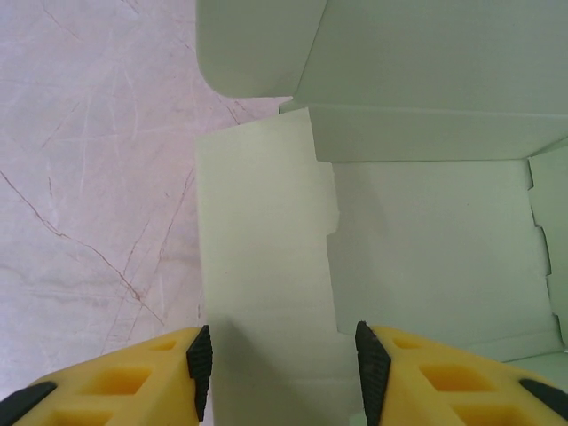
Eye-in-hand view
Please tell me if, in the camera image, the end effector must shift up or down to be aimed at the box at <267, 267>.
up
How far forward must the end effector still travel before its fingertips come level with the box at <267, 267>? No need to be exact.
12 millimetres
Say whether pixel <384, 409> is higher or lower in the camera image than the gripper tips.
lower
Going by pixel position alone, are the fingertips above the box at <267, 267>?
no
